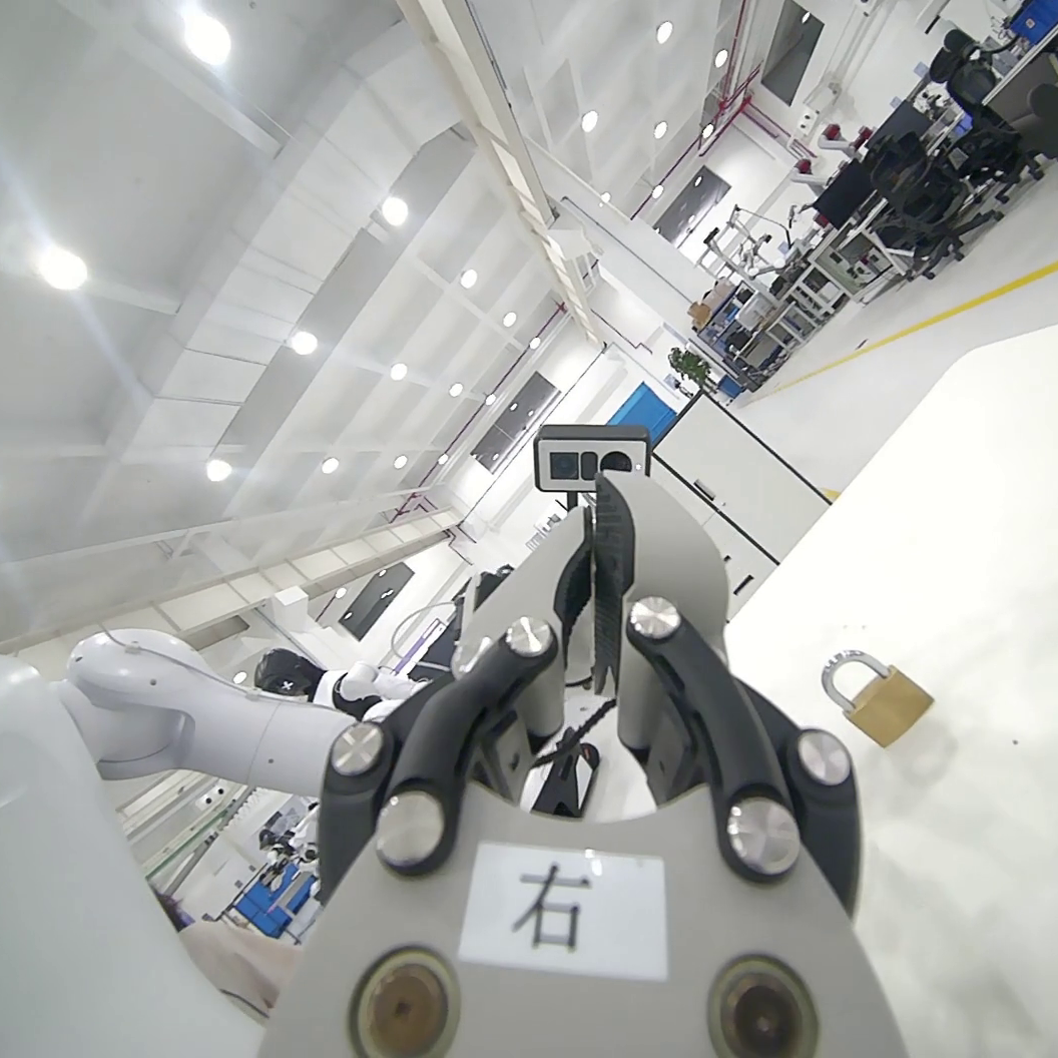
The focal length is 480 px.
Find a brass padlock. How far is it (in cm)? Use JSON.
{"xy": [885, 700], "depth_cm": 28.6}
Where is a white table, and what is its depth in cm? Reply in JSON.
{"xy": [1027, 484], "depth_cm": 32.8}
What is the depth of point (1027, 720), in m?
0.22
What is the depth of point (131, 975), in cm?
25.9
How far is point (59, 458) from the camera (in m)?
3.25
